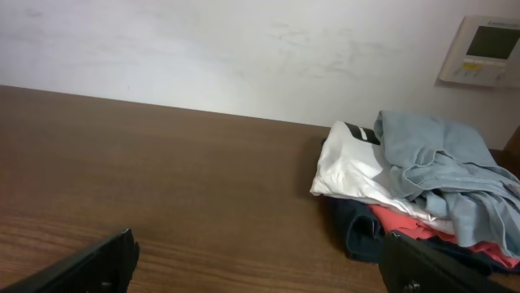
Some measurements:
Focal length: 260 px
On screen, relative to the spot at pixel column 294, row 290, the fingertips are higher.
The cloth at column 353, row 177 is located 262 mm from the end effector's fingertips.
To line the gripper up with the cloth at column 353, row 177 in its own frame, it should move 117 mm to the right and 101 mm down.
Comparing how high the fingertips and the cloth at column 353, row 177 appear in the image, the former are lower.
